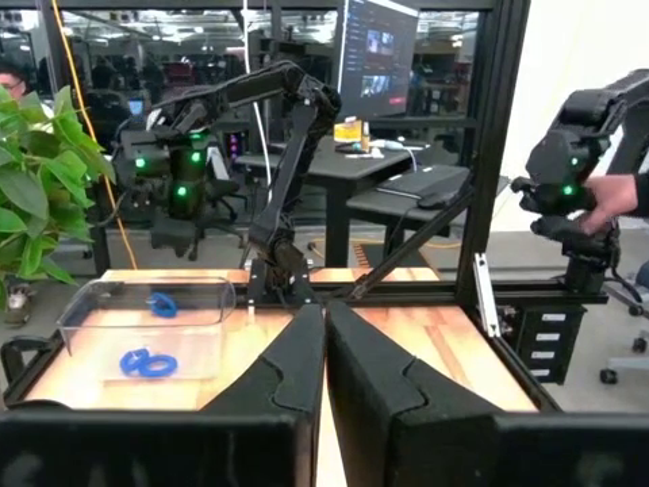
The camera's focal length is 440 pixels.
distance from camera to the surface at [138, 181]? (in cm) ~61.0 centimetres
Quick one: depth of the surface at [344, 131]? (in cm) ~147.9 centimetres
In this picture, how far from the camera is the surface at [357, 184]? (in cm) ~131.1 centimetres
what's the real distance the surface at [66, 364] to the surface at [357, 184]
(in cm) ~90.7 centimetres
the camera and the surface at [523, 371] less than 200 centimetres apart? Yes
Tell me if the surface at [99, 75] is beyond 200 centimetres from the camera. Yes
